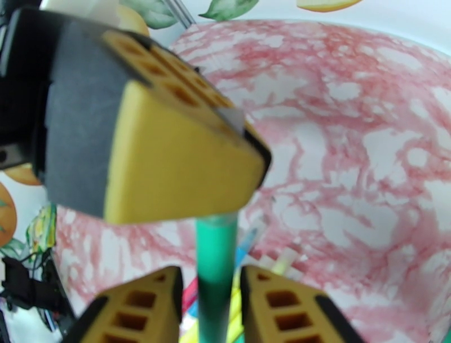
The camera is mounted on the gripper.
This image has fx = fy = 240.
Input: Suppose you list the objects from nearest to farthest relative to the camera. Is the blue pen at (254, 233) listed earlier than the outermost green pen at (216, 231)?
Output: no
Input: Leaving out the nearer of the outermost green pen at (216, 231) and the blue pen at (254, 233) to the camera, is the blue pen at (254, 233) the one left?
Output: yes
